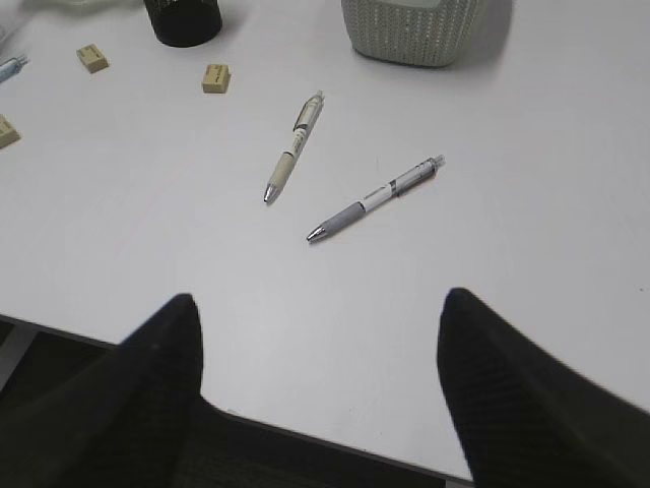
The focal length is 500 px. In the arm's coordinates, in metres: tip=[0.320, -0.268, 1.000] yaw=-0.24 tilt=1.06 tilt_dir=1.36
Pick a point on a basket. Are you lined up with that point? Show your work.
Basket: at (423, 33)
Where the gripper would land if lowered vertically: (342, 484)
Error right in the image ≈ 0.093 m
Error up in the image ≈ 0.373 m
Image right, in the arm's axes = (cos(yaw), sin(yaw)) = (cos(-0.24), sin(-0.24)) = (0.971, -0.238)
Image up, in the arm's axes = (-sin(yaw), cos(yaw)) = (0.238, 0.971)
Move = error right · image right + error up · image up = 0.093 · (0.971, -0.238) + 0.373 · (0.238, 0.971) = (0.179, 0.340) m
New position = tip + move = (0.320, -0.268) + (0.179, 0.340) = (0.499, 0.072) m
Length of the move = √(0.179² + 0.340²) = 0.384 m
Lined up (within 0.02 m)? 0.384 ≥ 0.02, so no
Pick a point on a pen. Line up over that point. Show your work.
Pen: at (425, 170)
Where the gripper would land if lowered vertically: (342, 484)
Error right in the image ≈ 0.080 m
Error up in the image ≈ 0.235 m
Image right, in the arm's axes = (cos(yaw), sin(yaw)) = (cos(-0.24), sin(-0.24)) = (0.971, -0.238)
Image up, in the arm's axes = (-sin(yaw), cos(yaw)) = (0.238, 0.971)
Move = error right · image right + error up · image up = 0.080 · (0.971, -0.238) + 0.235 · (0.238, 0.971) = (0.134, 0.209) m
New position = tip + move = (0.320, -0.268) + (0.134, 0.209) = (0.454, -0.059) m
Length of the move = √(0.134² + 0.209²) = 0.248 m
Already lined up (within 0.02 m)? 0.248 ≥ 0.02, so no
